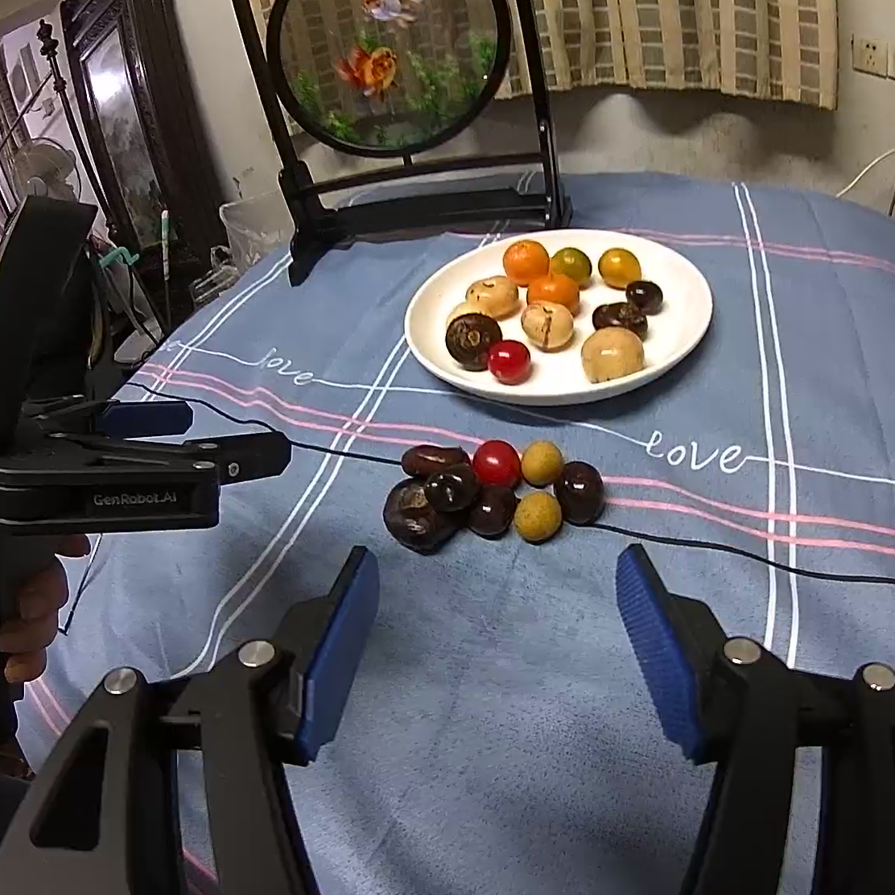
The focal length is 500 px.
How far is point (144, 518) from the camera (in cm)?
11.9
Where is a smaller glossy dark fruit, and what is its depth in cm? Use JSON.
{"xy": [580, 490], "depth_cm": 27.3}
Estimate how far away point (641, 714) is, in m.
0.198
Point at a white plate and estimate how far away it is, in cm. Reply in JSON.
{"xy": [468, 269], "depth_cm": 47.5}
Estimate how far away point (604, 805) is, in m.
0.168
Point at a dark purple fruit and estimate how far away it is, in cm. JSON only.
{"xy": [415, 523], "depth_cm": 28.1}
